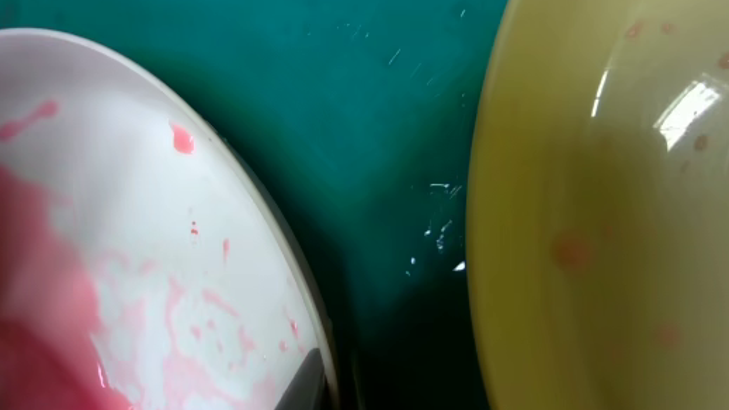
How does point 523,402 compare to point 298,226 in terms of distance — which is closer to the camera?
point 523,402

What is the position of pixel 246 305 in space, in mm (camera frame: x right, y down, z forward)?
(-28, 24, 105)

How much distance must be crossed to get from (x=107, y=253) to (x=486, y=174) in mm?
102

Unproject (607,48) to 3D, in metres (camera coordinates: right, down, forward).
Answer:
(0.040, -0.026, 0.076)

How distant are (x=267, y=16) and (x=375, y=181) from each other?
47 mm

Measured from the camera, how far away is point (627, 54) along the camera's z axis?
0.250ft

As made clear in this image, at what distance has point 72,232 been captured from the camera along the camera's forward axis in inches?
4.93

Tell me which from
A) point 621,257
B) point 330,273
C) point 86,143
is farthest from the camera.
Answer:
point 86,143

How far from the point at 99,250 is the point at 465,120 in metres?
0.103

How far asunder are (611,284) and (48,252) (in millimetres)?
144

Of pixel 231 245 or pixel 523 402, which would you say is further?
pixel 231 245

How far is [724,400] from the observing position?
75 millimetres

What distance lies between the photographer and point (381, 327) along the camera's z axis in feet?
0.319

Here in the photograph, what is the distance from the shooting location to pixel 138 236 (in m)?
0.117

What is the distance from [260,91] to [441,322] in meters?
0.066

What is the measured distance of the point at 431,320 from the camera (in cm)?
9.4

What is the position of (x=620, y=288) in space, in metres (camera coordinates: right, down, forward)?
(0.042, 0.014, 0.077)

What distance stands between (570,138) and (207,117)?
0.082 meters

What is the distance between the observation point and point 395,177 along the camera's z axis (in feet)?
0.314

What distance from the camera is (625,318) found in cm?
7.7

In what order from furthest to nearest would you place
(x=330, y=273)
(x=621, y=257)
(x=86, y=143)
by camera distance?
(x=86, y=143)
(x=330, y=273)
(x=621, y=257)

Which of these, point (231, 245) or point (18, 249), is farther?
point (18, 249)

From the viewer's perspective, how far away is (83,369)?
0.408 feet
